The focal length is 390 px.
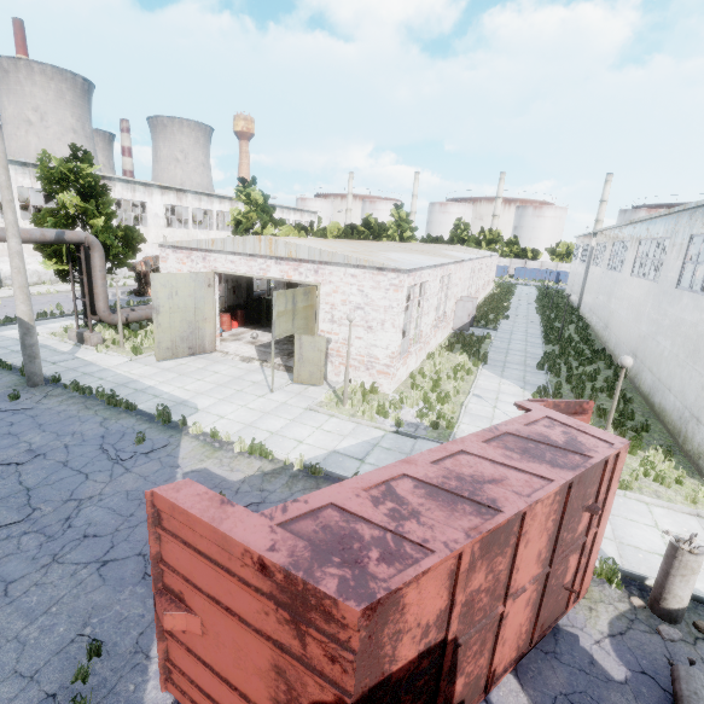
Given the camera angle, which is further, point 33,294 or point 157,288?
point 33,294

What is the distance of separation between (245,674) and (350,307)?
12.4 m

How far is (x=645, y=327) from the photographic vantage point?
1848 centimetres

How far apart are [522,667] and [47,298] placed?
3454 cm

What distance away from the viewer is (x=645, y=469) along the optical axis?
439 inches

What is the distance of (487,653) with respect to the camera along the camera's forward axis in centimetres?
522

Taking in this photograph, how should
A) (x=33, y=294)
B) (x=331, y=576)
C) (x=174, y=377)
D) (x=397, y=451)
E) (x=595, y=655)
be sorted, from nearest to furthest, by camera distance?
1. (x=331, y=576)
2. (x=595, y=655)
3. (x=397, y=451)
4. (x=174, y=377)
5. (x=33, y=294)

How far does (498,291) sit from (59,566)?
5247cm

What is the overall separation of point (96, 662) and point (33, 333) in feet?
39.6

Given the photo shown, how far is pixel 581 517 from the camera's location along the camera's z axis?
6027 millimetres

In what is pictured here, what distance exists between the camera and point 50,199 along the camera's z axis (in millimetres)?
48035

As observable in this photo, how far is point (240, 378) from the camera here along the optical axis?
16.1 m

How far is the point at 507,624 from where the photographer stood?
5383mm

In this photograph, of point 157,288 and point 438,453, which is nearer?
point 438,453

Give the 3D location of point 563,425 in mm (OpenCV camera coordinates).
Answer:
(3669, 1269, 6798)

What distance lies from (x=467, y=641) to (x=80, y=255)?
20.7m

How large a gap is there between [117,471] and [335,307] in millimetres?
9280

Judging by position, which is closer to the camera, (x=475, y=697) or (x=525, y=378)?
(x=475, y=697)

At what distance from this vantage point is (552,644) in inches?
250

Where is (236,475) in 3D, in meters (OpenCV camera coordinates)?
(-2.93, 3.09, 9.84)

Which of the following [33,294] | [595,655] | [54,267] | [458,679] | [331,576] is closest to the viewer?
[331,576]

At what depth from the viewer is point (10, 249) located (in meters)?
12.4

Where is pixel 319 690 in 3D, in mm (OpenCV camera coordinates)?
(-305, 3120, 3681)
